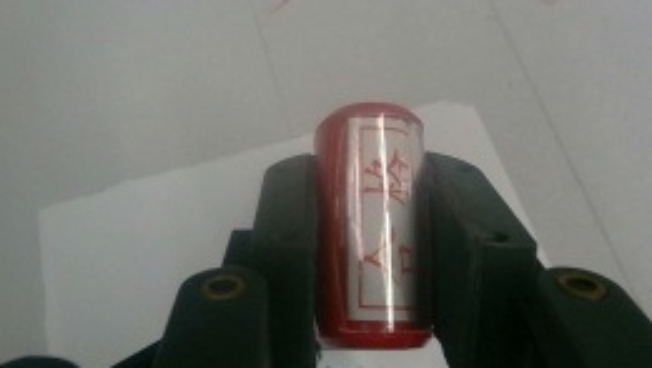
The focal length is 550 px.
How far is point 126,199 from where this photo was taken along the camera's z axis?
172mm

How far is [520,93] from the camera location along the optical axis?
0.198 m

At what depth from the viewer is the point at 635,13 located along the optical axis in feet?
0.711

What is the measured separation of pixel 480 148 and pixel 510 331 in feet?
0.392

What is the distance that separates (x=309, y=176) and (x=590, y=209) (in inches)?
4.97

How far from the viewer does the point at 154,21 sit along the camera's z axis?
0.196m

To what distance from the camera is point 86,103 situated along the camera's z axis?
0.183m

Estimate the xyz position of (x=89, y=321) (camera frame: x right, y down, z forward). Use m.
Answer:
(-0.069, 0.040, 0.159)

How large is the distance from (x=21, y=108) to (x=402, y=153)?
0.144 metres

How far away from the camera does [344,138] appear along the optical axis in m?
0.098

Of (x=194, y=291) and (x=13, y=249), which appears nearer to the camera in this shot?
(x=194, y=291)

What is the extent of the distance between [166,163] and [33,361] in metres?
0.120

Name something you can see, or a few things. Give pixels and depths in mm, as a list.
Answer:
- red cylindrical stamp (372, 229): 92 mm

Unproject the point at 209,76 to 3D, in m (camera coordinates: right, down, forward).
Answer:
(-0.041, -0.038, 0.190)

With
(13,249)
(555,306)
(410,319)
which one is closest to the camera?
(555,306)

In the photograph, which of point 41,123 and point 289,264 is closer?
point 289,264

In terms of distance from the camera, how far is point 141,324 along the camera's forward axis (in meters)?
0.159

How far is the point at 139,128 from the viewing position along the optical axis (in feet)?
0.594
